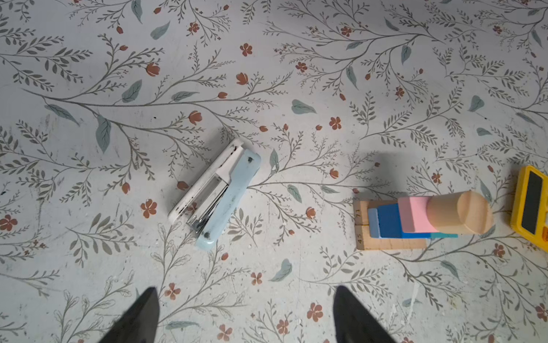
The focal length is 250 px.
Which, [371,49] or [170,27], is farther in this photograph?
[371,49]

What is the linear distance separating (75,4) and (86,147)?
17.1 centimetres

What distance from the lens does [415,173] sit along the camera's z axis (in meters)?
0.332

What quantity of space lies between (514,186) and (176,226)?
430mm

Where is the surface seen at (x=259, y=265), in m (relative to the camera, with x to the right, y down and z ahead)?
(-0.017, 0.090, 0.261)

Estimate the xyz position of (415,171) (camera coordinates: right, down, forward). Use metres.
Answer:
(0.173, -0.002, 0.332)

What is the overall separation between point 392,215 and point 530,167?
238 millimetres

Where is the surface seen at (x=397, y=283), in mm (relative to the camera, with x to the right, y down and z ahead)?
(133, 115, 297)

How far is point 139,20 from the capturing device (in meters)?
0.278

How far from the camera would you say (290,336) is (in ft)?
0.841

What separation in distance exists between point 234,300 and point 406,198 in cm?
18.4

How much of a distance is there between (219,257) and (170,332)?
0.076m

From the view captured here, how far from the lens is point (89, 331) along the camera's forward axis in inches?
8.31

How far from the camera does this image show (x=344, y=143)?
316 millimetres

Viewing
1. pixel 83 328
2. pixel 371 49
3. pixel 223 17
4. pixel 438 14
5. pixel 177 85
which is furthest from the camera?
pixel 438 14

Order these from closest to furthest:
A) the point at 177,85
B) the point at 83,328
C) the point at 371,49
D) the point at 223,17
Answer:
the point at 83,328 < the point at 177,85 < the point at 223,17 < the point at 371,49

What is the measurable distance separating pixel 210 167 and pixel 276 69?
153 millimetres

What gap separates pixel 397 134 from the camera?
0.337 metres

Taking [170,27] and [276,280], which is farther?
[170,27]

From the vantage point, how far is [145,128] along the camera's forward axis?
25.7cm

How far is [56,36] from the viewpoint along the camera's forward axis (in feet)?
0.818

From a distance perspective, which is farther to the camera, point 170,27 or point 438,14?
point 438,14

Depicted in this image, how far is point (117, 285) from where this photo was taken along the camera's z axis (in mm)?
223
